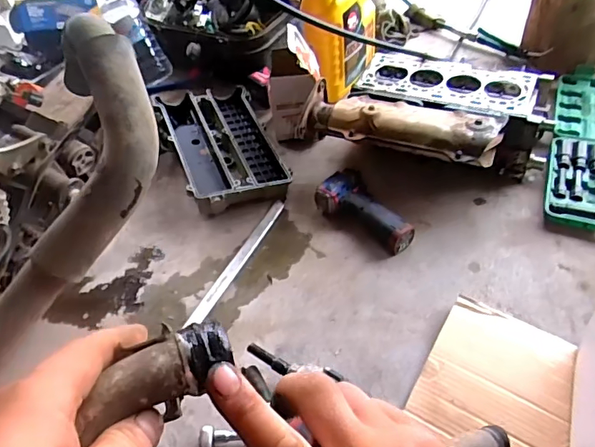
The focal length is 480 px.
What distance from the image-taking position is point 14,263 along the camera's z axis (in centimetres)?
71.3

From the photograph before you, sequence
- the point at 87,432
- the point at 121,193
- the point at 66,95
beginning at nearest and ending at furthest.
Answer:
the point at 121,193 < the point at 87,432 < the point at 66,95

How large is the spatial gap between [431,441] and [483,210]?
740mm

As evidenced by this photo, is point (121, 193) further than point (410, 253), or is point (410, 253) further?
point (410, 253)

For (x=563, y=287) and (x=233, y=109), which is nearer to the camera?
(x=563, y=287)

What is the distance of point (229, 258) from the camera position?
2.956 ft

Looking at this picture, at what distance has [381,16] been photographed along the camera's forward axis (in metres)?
1.329

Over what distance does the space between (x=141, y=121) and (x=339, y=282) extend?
686mm

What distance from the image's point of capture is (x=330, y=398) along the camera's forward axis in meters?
0.243

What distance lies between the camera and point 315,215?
3.116 ft

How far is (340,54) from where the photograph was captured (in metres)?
1.109

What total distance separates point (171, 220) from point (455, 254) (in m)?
0.550

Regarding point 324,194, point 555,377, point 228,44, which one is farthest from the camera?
point 228,44

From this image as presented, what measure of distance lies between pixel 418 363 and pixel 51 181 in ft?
1.883

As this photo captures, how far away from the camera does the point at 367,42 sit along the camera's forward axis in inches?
44.96

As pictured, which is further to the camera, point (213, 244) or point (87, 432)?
point (213, 244)

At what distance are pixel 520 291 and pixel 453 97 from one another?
0.395 metres

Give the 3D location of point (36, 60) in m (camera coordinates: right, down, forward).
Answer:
(-0.636, -0.397, 1.182)

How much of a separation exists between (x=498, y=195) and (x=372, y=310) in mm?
365

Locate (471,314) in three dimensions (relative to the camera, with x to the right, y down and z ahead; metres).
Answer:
(0.273, 0.142, 0.757)

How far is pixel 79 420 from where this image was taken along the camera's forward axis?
0.206 meters

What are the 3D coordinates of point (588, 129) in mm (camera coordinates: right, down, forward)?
(610, -197, 1011)

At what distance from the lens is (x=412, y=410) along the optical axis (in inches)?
26.69
